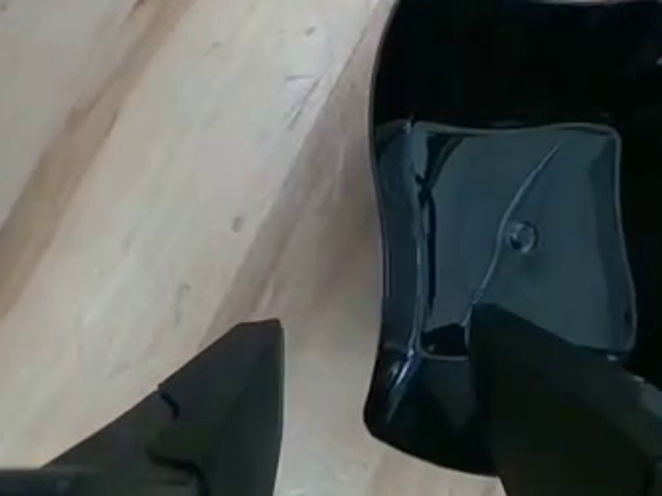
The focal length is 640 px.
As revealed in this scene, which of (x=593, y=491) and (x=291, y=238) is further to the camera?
(x=291, y=238)

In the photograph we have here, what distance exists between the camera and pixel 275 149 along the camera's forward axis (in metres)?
0.141

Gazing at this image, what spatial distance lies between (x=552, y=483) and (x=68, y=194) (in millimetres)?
104

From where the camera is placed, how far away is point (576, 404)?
7.2 cm

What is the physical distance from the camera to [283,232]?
0.139 m

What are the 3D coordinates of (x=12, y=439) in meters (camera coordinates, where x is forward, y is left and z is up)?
(0.123, 0.062, -0.037)

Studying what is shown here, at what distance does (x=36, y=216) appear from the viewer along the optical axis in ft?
0.423

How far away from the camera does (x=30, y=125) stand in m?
0.131

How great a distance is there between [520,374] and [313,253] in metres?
0.063

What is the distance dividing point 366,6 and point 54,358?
0.337 ft

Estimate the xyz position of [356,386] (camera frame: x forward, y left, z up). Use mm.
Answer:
(140, -5, -30)

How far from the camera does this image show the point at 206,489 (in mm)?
62

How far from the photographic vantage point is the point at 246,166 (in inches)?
5.47

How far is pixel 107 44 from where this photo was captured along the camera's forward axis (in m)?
0.135

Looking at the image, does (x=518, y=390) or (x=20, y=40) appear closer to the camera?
(x=518, y=390)

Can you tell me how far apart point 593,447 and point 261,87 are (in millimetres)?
101
